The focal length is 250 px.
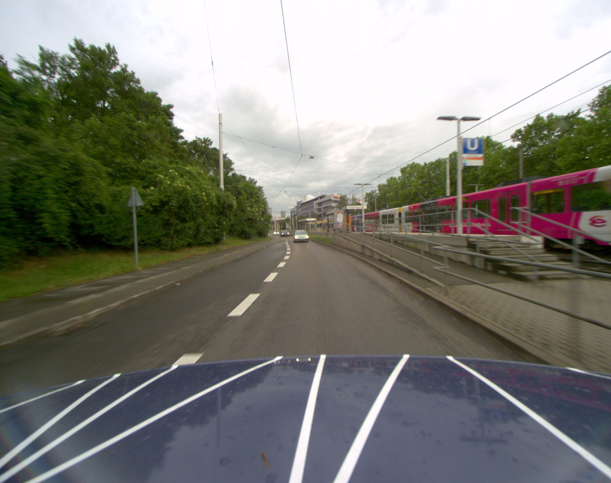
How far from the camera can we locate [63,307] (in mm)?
5931

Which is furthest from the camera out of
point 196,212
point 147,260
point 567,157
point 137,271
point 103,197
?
point 567,157

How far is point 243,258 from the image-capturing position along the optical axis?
15963 millimetres

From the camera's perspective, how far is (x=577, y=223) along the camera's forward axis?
9.29 meters

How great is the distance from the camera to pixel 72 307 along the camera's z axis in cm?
596

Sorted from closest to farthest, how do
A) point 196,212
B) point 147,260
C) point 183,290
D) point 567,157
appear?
1. point 183,290
2. point 147,260
3. point 196,212
4. point 567,157

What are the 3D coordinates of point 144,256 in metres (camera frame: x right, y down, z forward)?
(-7.69, 0.70, 12.56)

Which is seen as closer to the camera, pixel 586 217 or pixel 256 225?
pixel 586 217

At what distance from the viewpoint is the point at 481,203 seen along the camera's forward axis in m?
17.1

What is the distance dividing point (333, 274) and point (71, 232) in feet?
31.6

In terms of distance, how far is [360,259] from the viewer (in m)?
11.6

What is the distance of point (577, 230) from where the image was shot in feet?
30.6

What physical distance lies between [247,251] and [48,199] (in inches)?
483

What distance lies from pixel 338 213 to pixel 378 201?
185ft

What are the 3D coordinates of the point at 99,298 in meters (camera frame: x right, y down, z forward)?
(-5.10, 1.42, 6.64)

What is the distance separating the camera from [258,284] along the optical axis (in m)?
8.07

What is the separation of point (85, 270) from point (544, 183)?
19.0m

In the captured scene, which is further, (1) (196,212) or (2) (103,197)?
(1) (196,212)

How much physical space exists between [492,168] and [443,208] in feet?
68.6

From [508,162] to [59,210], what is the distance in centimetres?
4755

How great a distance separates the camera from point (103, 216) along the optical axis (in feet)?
33.7

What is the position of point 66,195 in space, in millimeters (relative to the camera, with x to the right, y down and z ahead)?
(-7045, -1380, 7855)

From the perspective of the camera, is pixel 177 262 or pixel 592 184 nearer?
pixel 592 184
